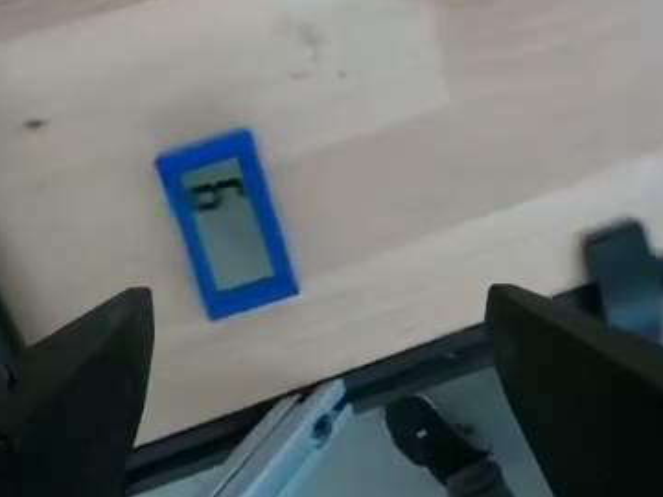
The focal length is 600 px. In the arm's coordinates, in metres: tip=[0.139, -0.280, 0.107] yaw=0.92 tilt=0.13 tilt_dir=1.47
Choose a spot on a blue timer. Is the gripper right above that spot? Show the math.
Blue timer: at (210, 170)
Going straight down, the gripper lands at: (261, 174)
Error right in the picture: about -0.017 m
Error up in the picture: about 0.003 m
Picture right, in the arm's axes = (cos(yaw), sin(yaw)) = (cos(0.92), sin(0.92)) = (0.606, 0.796)
Picture up, in the arm's axes = (-sin(yaw), cos(yaw)) = (-0.796, 0.606)
Move = error right * picture right + error up * picture up = -0.017 * (0.606, 0.796) + 0.003 * (-0.796, 0.606) = (-0.013, -0.012) m
Goal = tip + move = (0.139, -0.280) + (-0.013, -0.012) = (0.126, -0.292) m
Distance to move = sqrt((-0.013)^2 + (-0.012)^2) = 0.018 m
Lined up (within 0.02 m)? 0.018 < 0.02, so yes
